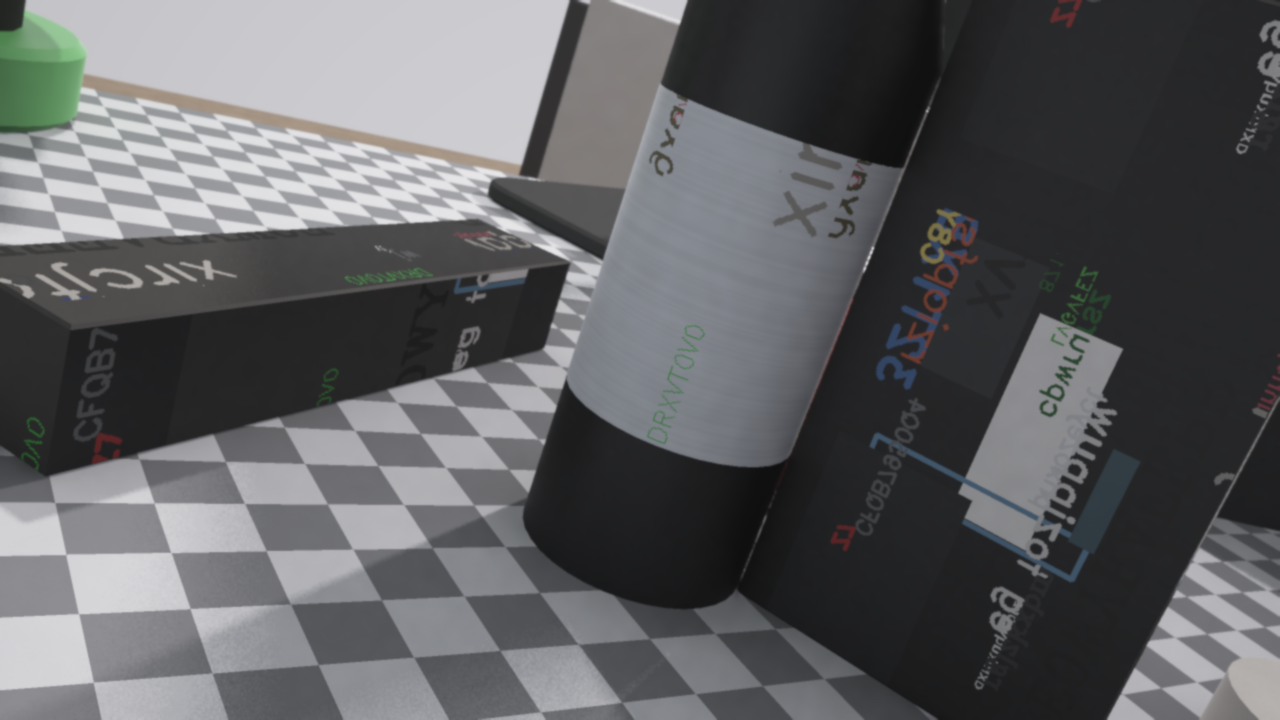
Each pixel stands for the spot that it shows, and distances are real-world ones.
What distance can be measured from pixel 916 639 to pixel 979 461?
0.05m

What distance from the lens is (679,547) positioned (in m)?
0.27

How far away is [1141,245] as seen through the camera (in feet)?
0.76

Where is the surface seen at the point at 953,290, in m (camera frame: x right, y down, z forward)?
(0.070, -0.016, 0.254)

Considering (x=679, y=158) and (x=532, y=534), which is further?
(x=532, y=534)

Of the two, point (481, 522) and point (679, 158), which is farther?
point (481, 522)

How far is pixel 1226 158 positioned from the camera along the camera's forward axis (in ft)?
0.73

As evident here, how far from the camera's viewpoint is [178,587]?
22.1 centimetres

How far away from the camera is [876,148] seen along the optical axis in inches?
9.55

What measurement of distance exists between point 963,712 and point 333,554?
148 mm

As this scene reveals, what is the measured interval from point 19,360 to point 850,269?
0.594ft

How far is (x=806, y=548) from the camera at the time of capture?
28.0cm

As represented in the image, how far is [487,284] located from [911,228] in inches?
6.10

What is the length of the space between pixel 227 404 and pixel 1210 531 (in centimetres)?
39.9

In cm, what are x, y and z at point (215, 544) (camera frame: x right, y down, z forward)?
(-9.0, 3.9, 23.9)

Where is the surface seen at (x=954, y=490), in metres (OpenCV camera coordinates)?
(0.072, 0.030, 0.258)

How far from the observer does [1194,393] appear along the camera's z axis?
0.23 m

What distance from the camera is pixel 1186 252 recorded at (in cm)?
22.7

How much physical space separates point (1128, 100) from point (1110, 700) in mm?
127

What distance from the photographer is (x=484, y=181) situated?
0.67 metres
